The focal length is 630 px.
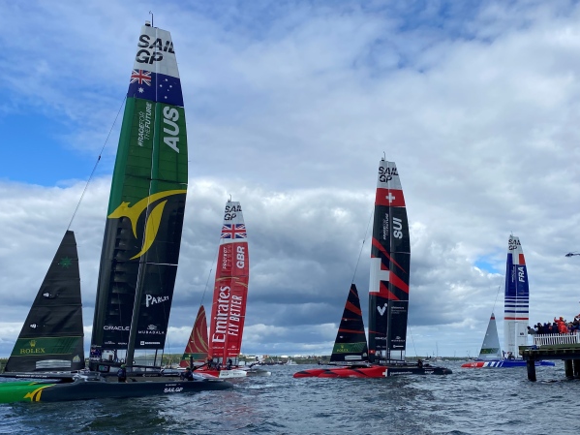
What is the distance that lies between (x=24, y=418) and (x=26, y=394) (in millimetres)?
3795

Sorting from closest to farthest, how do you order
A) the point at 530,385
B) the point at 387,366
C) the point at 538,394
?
1. the point at 538,394
2. the point at 530,385
3. the point at 387,366

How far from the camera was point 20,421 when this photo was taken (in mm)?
24583

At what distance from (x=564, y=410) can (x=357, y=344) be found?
27.6m

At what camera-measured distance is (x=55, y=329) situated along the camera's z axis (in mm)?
30573

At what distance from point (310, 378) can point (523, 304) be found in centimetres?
2835

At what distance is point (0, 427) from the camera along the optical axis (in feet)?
77.1

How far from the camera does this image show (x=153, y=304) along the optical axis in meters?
33.5

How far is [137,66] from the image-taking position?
33.9 metres

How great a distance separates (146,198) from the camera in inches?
1321

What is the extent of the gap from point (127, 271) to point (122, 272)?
0.25 m

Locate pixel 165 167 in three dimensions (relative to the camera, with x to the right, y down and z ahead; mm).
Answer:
(-6752, -2723, 34160)

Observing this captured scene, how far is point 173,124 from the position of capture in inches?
1356

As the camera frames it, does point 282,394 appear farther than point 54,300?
Yes

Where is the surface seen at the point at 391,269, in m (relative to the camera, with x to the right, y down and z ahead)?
(8.82, 4.54, 54.35)

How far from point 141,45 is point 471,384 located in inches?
1348

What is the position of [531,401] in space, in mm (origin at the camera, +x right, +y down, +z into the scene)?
(12073, 9213, 31222)

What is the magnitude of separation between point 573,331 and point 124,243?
102ft

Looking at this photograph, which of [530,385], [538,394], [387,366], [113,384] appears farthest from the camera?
[387,366]

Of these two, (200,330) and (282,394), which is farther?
(200,330)

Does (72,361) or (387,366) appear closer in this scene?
(72,361)

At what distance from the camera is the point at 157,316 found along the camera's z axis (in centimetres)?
3360

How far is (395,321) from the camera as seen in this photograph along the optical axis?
5387 centimetres
